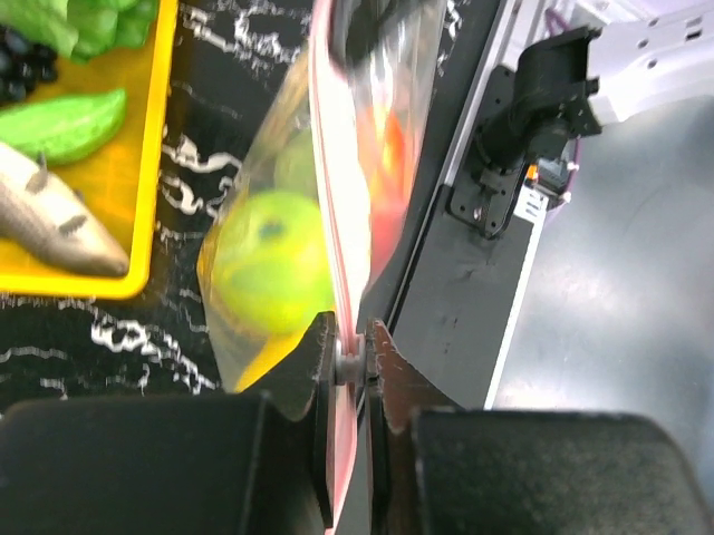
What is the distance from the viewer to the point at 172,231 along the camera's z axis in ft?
1.250

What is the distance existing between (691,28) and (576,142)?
23.0cm

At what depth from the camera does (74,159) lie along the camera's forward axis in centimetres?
34.4

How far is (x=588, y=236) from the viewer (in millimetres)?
516

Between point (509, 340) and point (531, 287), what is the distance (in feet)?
0.220

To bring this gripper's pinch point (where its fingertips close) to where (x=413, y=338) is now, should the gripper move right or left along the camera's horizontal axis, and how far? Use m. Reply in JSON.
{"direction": "right", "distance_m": 0.056}

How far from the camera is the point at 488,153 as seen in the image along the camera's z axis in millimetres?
462

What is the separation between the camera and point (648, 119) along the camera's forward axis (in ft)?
1.880

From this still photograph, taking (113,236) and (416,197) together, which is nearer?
(113,236)

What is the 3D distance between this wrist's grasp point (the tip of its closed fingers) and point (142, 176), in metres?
0.250

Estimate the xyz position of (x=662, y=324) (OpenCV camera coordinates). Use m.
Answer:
(0.375, 0.066, 0.532)

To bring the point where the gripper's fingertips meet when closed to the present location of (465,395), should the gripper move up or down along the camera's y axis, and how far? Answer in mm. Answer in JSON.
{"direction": "down", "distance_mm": 106}

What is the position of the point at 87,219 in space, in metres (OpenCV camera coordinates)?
(-0.201, -0.039, 0.319)

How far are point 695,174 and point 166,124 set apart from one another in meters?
0.662

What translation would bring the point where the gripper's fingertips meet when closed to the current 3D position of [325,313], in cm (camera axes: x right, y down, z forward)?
(-0.9, -0.5, -0.5)

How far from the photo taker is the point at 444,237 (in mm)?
458

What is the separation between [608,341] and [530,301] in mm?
116

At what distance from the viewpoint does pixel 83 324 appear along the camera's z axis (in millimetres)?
351

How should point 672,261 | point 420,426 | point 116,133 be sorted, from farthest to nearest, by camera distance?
point 672,261 → point 116,133 → point 420,426

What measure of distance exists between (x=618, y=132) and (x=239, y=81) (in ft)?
1.541

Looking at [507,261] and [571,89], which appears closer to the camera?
[571,89]

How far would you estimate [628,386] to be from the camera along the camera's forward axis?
503mm

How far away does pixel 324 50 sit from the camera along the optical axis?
0.122 metres

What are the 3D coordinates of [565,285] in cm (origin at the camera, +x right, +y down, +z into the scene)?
(23.6, 1.6, 49.5)

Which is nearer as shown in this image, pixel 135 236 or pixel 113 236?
pixel 135 236

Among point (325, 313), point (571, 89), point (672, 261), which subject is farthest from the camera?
point (672, 261)

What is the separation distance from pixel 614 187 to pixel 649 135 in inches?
4.15
